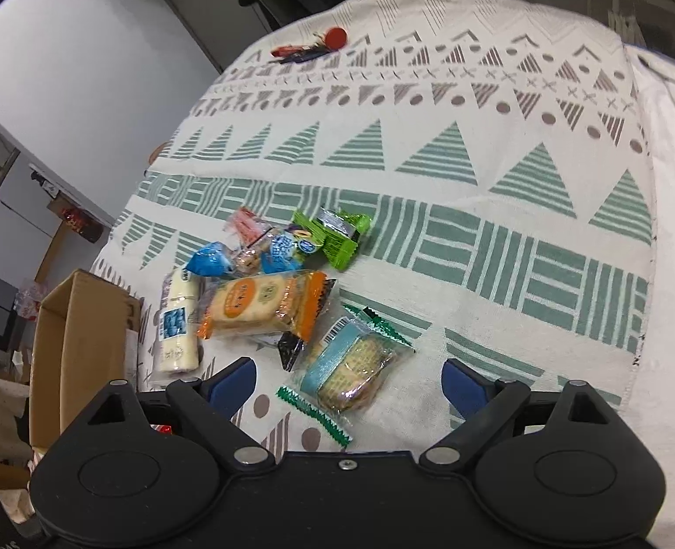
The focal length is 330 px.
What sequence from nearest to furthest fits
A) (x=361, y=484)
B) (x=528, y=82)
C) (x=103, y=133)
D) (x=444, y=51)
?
(x=361, y=484)
(x=528, y=82)
(x=444, y=51)
(x=103, y=133)

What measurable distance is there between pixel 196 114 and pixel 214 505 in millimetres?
644

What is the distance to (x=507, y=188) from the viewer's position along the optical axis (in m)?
0.226

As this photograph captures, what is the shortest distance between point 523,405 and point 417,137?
269mm

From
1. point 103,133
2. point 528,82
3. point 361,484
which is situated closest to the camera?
point 361,484

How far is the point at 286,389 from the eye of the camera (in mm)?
218

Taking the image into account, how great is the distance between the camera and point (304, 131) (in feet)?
1.187

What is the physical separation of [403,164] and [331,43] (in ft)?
1.092

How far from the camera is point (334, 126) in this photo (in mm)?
344

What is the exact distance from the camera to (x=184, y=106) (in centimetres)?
136.4

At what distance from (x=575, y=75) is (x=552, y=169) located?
0.551ft

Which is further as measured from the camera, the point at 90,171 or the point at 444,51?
the point at 90,171

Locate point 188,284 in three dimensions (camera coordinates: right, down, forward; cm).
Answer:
(-15.0, 0.9, 30.5)

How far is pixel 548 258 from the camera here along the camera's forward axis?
0.642ft

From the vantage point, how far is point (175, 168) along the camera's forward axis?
1.539 ft

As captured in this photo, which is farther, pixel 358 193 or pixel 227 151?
pixel 227 151

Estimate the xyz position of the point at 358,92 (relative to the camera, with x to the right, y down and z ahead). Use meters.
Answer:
(0.025, -0.225, 0.359)

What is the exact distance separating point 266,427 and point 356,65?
0.453m

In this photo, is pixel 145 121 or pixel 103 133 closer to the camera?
pixel 103 133

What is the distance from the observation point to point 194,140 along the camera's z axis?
48.1 cm

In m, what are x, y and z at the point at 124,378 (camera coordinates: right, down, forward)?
(-0.229, 0.108, 0.282)

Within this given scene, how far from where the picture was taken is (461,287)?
20.9 cm

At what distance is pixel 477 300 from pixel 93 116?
1.558m
